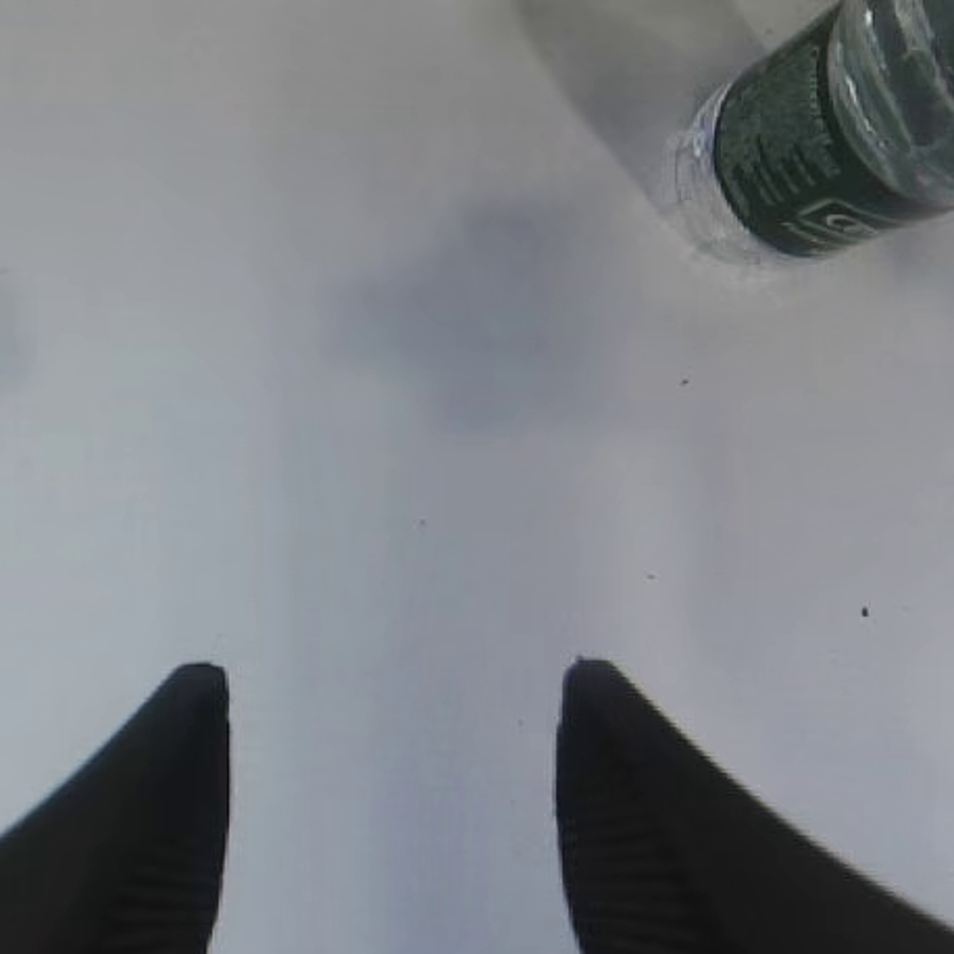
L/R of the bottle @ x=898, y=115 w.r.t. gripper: Right
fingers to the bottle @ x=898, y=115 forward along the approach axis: 14cm
